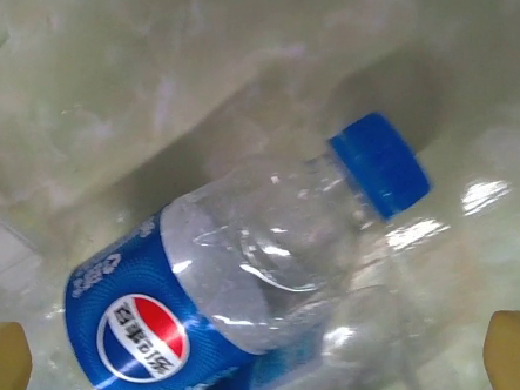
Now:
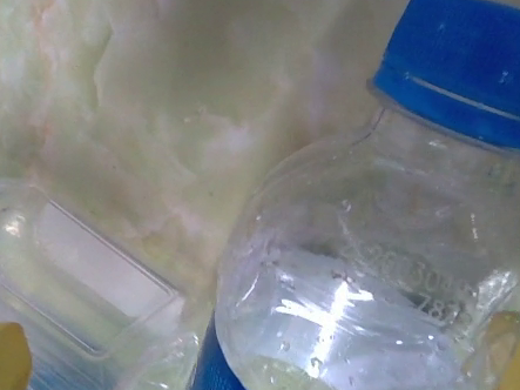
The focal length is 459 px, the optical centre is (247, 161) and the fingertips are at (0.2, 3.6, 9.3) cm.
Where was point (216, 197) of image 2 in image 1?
[80, 174]
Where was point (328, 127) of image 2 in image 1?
[167, 129]
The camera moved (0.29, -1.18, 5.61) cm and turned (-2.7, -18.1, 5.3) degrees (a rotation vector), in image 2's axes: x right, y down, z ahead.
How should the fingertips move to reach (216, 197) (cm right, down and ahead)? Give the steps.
Match in image 1: (80, 174)
Lens distortion: small
Without the rotation = (80, 174) rotated by (2.7, 18.1, -5.3) degrees = (233, 160)
Shift in y = 160 − 197 = -37 px
Pixels from centre = 160 − 161 = -1 px
Depth = (focal length × move down − pixels from centre × move ahead) ÷ shift = (459 × (-1.18) − (-1) × 5.61) ÷ (-37) = (-541.62 − (-5.61)) ÷ (-37) = -536.01 ÷ (-37) = 14.5 cm
Right of the camera = (x − centre x) × depth ÷ focal length = (216 − 247) × 14.5 ÷ 459 = -1.0 cm
Down from the camera = (y − centre y) × depth ÷ focal length = (197 − 161) × 14.5 ÷ 459 = 1.1 cm
Offset = (right, down, depth) − fingertips = (-1.0, 1.1, 14.5) − (0.2, 3.6, 9.3) = (-1.2, -2.5, 5.2) cm
Would closing now pinch that exact spot? no
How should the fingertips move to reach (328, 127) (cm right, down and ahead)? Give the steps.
Match in image 1: (167, 129)
Lens distortion: small
Without the rotation = (167, 129) rotated by (2.7, 18.1, -5.3) degrees = (309, 108)
Shift in x = 309 − 328 = -19 px
Pixels from centre = 309 − 247 = 62 px
Depth = (focal length × move right − pixels from centre × move ahead) ÷ shift = (459 × 0.29 − 62 × 5.61) ÷ (-19) = (133.11 − 347.82) ÷ (-19) = -214.71 ÷ (-19) = 11.3 cm
Right of the camera = (x − centre x) × depth ÷ focal length = (328 − 247) × 11.3 ÷ 459 = 2.0 cm
Down from the camera = (y − centre y) × depth ÷ focal length = (127 − 161) × 11.3 ÷ 459 = -0.8 cm
Offset = (right, down, depth) − fingertips = (2.0, -0.8, 11.3) − (0.2, 3.6, 9.3) = (1.8, -4.4, 2.0) cm
Would closing now pinch that exact spot? no
